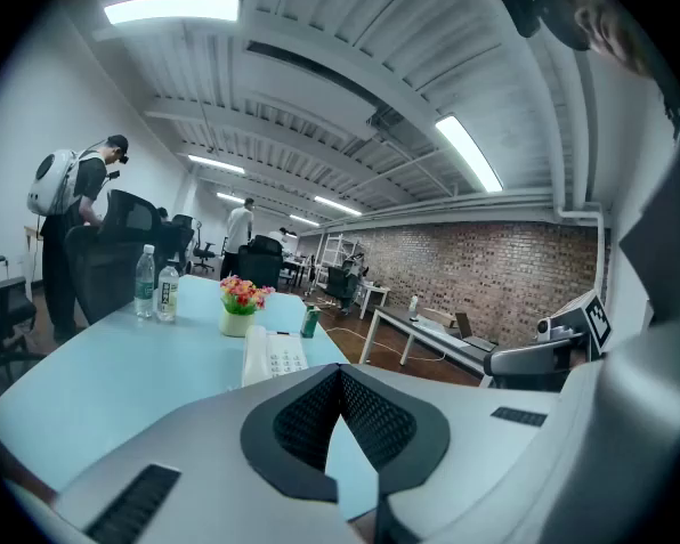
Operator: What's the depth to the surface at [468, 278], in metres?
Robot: The camera is 2.60m from the surface at [468, 278].
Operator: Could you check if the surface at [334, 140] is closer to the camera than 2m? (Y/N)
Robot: N
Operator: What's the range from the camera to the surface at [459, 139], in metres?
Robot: Roughly 1.13m from the viewpoint.
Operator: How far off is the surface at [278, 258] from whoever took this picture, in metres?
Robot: About 1.75m.
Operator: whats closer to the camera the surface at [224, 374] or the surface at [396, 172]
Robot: The nearer one is the surface at [224, 374].
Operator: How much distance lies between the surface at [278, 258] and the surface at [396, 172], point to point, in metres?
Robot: Roughly 2.75m.
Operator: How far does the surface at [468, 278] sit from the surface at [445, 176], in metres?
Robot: Estimated: 1.81m.
